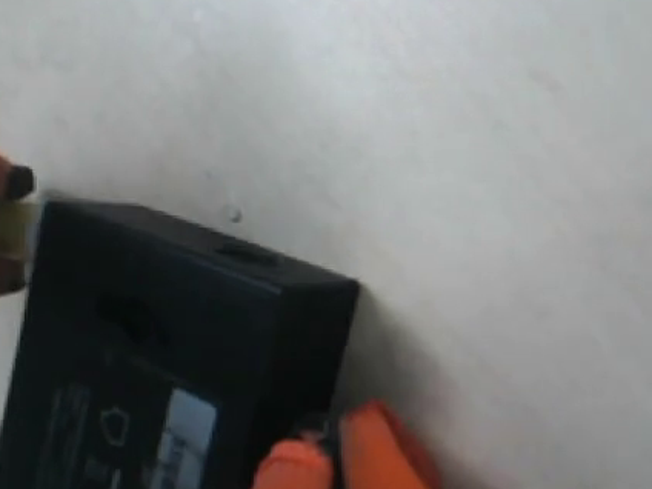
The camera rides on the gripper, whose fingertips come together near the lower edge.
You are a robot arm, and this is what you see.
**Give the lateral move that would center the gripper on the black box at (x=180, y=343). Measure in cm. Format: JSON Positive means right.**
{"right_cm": -2.3}

